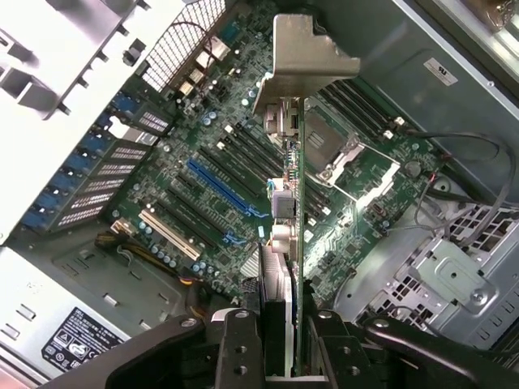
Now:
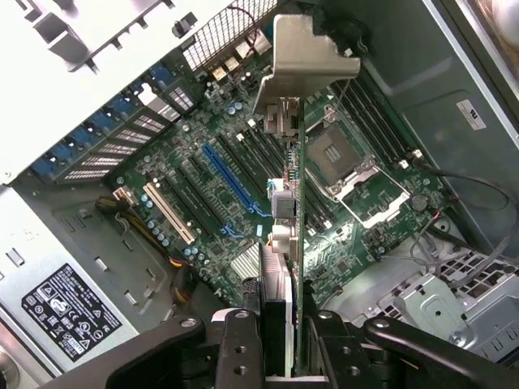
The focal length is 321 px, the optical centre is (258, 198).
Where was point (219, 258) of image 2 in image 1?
[228, 267]
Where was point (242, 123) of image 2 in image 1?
[219, 131]
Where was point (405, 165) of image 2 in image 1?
[390, 135]
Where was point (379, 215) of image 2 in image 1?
[375, 190]
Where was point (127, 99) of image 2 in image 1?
[99, 135]
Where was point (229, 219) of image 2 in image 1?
[229, 227]
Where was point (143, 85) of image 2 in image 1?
[111, 118]
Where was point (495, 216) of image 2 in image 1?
[490, 166]
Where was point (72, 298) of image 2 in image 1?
[89, 339]
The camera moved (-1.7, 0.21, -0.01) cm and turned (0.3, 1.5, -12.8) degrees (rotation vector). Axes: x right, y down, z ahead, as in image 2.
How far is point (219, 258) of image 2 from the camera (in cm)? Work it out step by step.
Match in image 1: (228, 267)
Lens distortion: small
Corrected for the turn = (228, 267) rotated by (-0.3, -1.5, 12.8) degrees = (205, 260)
Shift in x = 205 - 219 = -14 px
Pixels from centre = 205 - 258 = -53 px
Depth = (focal length · move right - pixels from centre · move ahead) / shift = (321 · (-1.7) - (-53) · (-0.01)) / (-14) = (-545.7 - 0.53) / (-14) = -546.23 / (-14) = 39.0 cm
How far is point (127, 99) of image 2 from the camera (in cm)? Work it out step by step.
Match in image 1: (99, 135)
Lens distortion: small
Corrected for the turn = (99, 135) rotated by (-0.3, -1.5, 12.8) degrees = (107, 101)
Shift in x = 107 - 127 = -20 px
Pixels from centre = 107 - 258 = -151 px
Depth = (focal length · move right - pixels from centre · move ahead) / shift = (321 · (-1.7) - (-151) · (-0.01)) / (-20) = (-545.7 - 1.51) / (-20) = -547.21 / (-20) = 27.4 cm
